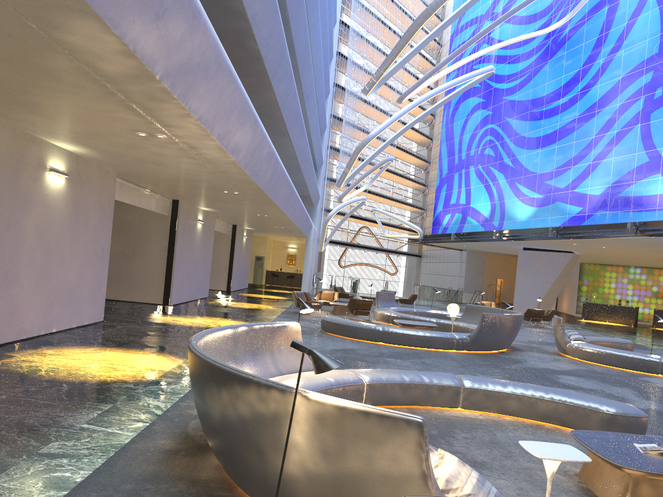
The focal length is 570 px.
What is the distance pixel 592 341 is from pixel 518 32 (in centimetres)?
2568

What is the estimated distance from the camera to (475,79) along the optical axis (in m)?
29.4

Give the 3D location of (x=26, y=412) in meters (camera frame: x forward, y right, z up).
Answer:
(5.74, -3.04, -1.44)

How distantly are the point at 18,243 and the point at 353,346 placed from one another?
6969 millimetres

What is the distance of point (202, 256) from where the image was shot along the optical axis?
2232 cm

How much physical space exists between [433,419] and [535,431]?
121 centimetres

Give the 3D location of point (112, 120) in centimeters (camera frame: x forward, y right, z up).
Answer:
(789, -301, 203)

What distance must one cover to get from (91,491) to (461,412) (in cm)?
484

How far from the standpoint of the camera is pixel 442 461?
332cm

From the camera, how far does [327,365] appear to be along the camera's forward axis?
10.6ft

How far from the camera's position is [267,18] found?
1107cm

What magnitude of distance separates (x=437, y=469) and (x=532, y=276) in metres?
34.4

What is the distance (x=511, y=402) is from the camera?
7331 mm

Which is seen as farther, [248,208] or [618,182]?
[618,182]

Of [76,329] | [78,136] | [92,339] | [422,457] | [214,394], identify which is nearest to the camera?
[422,457]

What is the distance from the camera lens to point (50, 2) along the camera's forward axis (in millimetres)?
4169

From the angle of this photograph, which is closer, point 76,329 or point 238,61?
point 76,329

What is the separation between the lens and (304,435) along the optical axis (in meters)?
3.34

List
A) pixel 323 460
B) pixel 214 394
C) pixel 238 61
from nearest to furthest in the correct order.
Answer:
pixel 323 460, pixel 214 394, pixel 238 61

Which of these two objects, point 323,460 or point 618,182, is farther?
point 618,182

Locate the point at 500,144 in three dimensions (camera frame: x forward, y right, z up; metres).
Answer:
(36.16, 10.67, 7.78)

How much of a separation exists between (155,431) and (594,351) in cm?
1148

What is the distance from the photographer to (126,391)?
694 cm
